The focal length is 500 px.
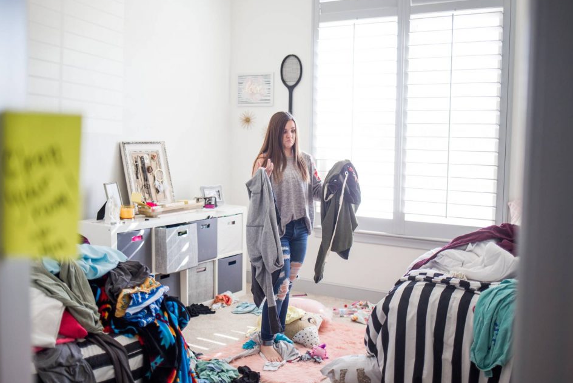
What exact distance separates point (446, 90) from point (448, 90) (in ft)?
0.05

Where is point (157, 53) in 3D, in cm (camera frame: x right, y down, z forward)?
(-108, -115, 418)

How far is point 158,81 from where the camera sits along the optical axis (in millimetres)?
4206

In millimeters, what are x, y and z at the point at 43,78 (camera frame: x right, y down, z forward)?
(-1550, -719, 3200)

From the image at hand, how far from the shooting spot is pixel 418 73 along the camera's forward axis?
4064 mm

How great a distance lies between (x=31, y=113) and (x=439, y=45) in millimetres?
3918

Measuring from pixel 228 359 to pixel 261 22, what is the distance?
318cm

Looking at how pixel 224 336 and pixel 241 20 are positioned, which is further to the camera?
pixel 241 20

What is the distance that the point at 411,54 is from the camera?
13.4ft

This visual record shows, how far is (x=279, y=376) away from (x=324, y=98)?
251 centimetres

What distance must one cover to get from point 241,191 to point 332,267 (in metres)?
1.21

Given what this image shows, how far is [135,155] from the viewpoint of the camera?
12.9 ft

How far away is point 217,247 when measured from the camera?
417cm

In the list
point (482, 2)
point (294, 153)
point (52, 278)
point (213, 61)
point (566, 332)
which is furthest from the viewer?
point (213, 61)

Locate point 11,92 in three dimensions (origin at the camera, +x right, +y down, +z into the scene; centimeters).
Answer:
(-25, -9, 46)

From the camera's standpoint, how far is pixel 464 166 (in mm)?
3924

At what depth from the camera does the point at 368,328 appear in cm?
256

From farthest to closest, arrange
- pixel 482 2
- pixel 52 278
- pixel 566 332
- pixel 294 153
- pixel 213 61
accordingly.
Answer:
pixel 213 61
pixel 482 2
pixel 294 153
pixel 52 278
pixel 566 332

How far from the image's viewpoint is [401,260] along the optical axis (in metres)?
4.21

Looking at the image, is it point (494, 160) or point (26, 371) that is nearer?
point (26, 371)

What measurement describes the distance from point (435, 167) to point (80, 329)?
2.92 metres

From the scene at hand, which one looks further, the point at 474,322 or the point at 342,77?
the point at 342,77

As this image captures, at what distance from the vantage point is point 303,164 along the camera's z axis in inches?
127
